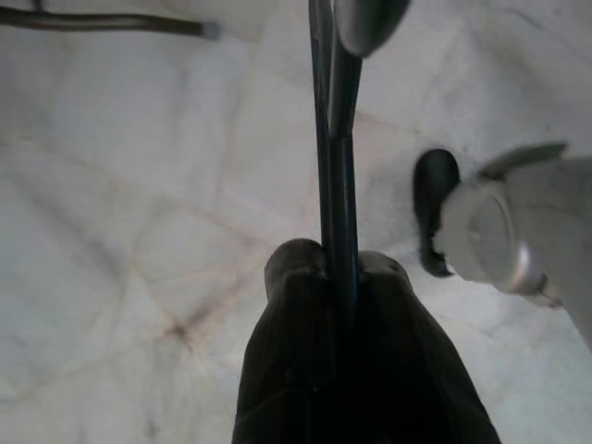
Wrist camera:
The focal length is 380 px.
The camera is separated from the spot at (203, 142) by 62cm.
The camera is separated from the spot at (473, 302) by 60cm.
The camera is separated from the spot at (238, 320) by 66cm.
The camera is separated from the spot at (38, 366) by 77cm.
